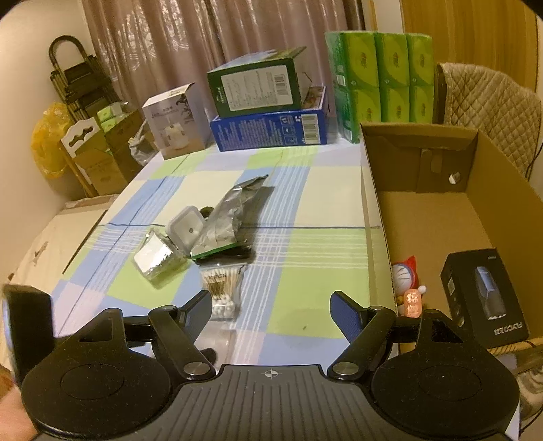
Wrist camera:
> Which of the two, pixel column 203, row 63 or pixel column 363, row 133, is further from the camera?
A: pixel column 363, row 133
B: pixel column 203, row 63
B
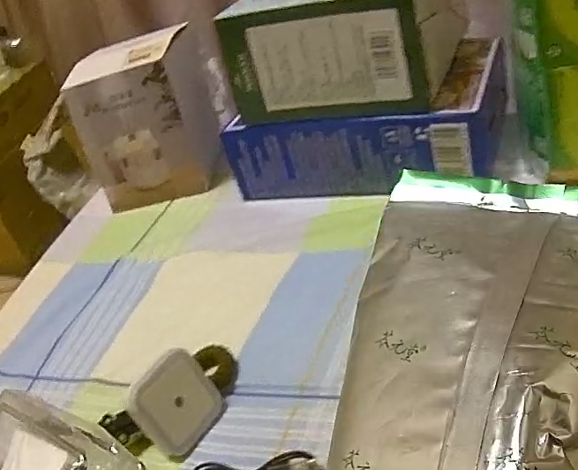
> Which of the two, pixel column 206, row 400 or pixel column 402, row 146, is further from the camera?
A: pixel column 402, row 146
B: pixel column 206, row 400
A
